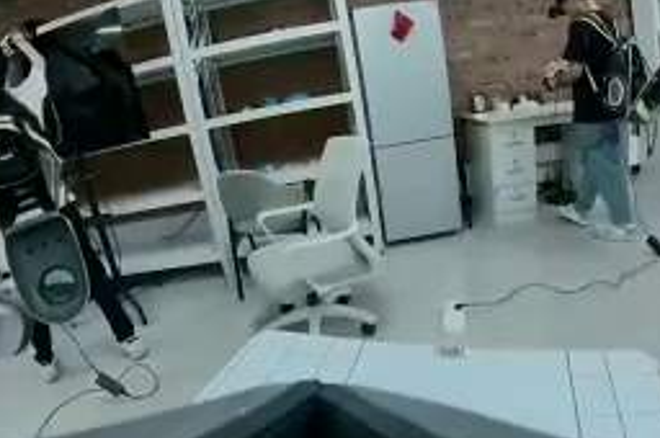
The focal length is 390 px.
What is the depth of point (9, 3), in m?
2.452
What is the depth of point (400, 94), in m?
2.239
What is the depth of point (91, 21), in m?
1.751
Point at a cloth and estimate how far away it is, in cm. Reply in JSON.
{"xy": [596, 140], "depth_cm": 193.3}
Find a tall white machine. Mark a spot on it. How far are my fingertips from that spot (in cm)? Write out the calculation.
Where the fingertips would meet: at (300, 383), depth: about 10.7 cm
Tall white machine: at (403, 78), depth: about 221.4 cm
Forward = object depth - fingertip depth = 221.4 - 10.7 = 210.7 cm
Right of the fingertips: about 47.0 cm
Down from the fingertips: about -77.5 cm
Total distance = sqrt(forward^2 + right^2 + down^2) = sqrt(210.7^2 + 47.0^2 + (-77.5)^2) = 229.4 cm
